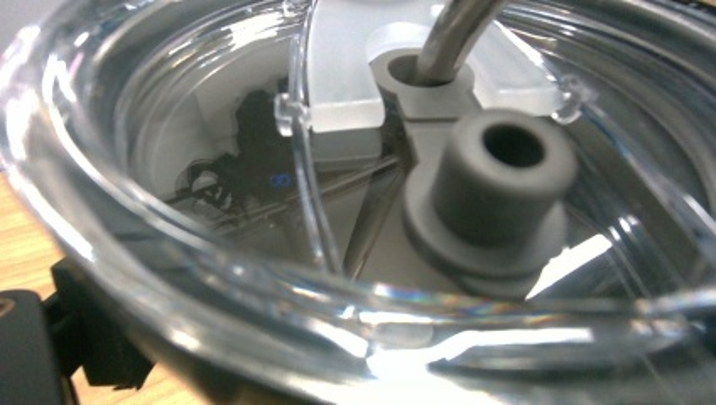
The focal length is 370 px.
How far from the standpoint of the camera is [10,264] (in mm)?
288

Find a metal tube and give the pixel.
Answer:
[448,43]

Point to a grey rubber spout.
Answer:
[497, 181]

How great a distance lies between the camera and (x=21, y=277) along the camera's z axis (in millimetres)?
281

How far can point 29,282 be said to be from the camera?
0.914ft
